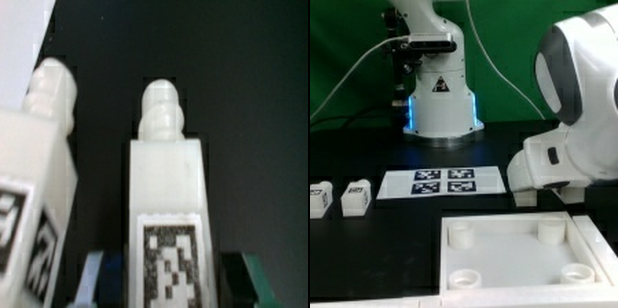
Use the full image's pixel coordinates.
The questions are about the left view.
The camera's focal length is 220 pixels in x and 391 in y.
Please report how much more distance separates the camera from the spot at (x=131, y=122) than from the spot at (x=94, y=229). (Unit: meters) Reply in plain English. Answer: 0.023 meters more distance.
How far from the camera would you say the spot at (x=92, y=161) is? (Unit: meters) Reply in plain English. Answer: I'd say 0.125 meters.
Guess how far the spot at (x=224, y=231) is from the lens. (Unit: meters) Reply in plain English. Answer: Estimated at 0.117 meters.
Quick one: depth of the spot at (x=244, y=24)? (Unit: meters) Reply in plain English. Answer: Somewhere near 0.174 meters.
